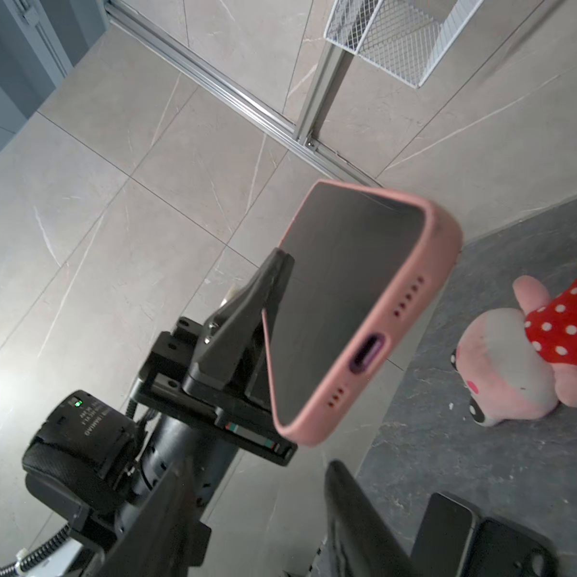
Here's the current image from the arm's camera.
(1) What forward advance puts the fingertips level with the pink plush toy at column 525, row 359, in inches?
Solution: 7.9 inches
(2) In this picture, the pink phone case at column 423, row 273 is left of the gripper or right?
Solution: Right
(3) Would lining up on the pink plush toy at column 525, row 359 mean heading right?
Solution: Yes
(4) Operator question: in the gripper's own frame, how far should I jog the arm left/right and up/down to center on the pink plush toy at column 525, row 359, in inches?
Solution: 10.5 inches to the right; 4.6 inches down
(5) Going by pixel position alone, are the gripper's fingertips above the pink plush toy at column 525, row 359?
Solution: No
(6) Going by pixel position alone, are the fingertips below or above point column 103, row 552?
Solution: Above
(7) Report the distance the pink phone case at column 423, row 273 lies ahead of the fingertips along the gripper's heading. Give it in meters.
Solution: 0.005 meters
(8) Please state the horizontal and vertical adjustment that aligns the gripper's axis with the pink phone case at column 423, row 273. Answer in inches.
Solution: 1.4 inches to the right; 2.3 inches up
